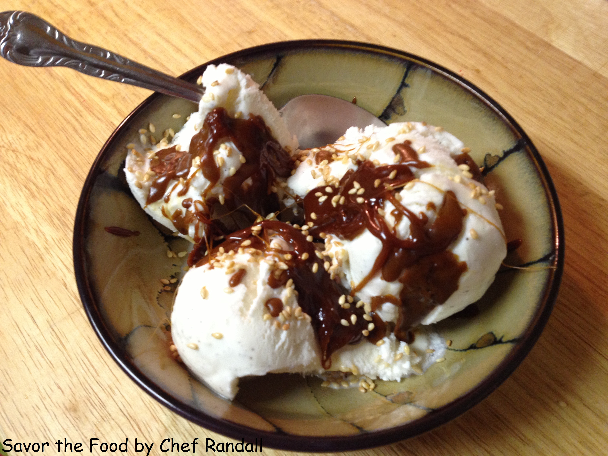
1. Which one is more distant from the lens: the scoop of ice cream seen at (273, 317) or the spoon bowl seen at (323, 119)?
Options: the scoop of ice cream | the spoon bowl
the spoon bowl
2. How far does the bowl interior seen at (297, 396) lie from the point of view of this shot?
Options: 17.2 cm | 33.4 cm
17.2 cm
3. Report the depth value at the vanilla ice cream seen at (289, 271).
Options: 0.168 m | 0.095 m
0.168 m
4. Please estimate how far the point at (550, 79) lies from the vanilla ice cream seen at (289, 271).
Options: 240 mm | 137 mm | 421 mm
137 mm
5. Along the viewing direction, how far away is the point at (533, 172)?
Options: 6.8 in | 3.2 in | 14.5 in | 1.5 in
6.8 in
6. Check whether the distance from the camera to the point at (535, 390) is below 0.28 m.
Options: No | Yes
Yes
